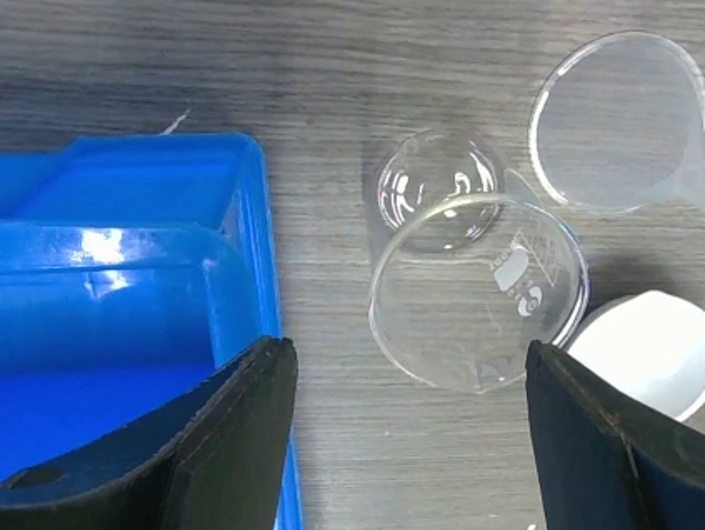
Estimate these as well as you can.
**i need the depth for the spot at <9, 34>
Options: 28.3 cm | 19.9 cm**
19.9 cm

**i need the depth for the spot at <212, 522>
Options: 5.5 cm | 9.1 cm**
9.1 cm

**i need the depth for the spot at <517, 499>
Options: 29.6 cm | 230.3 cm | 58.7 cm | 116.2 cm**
29.6 cm

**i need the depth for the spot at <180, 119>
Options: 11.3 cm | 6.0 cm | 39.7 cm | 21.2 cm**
21.2 cm

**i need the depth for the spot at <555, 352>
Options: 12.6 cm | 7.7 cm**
12.6 cm

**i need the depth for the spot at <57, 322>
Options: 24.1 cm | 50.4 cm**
24.1 cm

